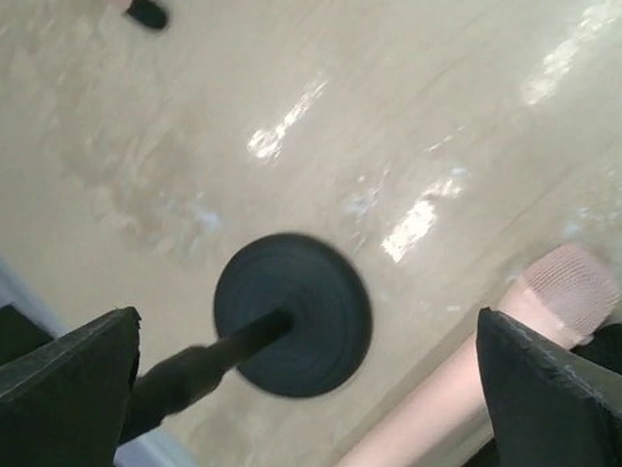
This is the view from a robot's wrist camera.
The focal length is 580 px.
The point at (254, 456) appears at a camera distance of 16.3 inches.
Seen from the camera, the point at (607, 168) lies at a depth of 12.1 inches.
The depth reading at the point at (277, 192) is 15.1 inches.
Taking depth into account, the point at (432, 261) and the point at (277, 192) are 4.4 inches apart.
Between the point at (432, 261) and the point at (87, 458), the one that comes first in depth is the point at (87, 458).
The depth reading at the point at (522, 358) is 4.4 inches.
